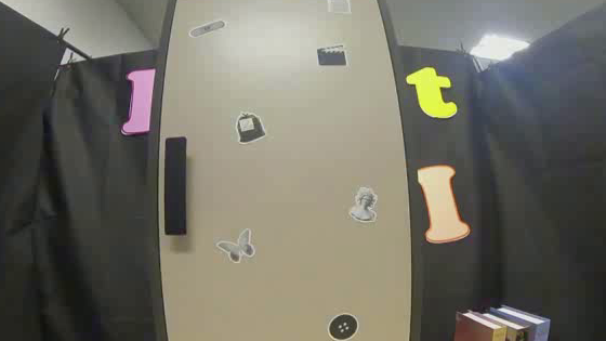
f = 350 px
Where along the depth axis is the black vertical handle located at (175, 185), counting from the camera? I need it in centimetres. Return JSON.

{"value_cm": 44.4}

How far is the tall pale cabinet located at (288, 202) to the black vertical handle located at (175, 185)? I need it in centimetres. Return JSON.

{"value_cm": 15.1}

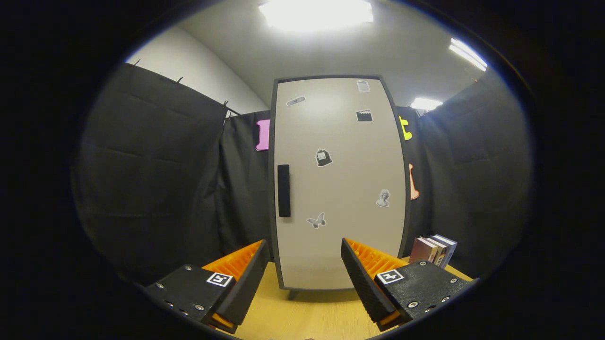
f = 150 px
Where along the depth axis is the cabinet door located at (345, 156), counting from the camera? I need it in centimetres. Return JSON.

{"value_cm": 37.2}

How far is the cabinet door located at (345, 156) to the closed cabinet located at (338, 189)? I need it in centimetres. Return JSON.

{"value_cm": 9.5}

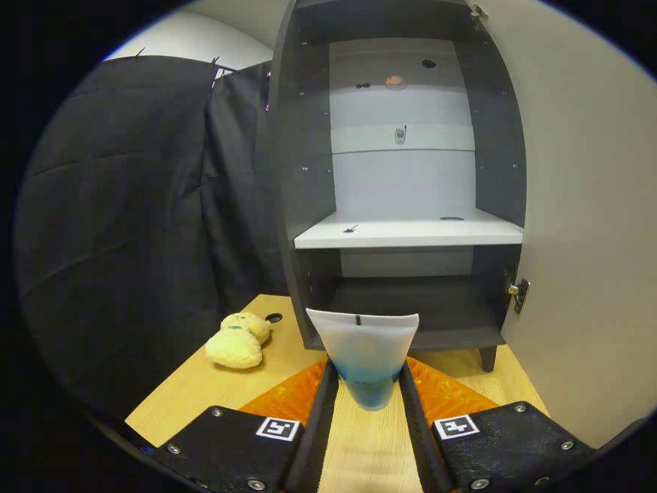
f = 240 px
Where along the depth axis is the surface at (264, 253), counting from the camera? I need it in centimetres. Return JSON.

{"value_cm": 93.8}

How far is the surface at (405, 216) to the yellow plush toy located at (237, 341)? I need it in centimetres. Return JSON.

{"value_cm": 43.7}

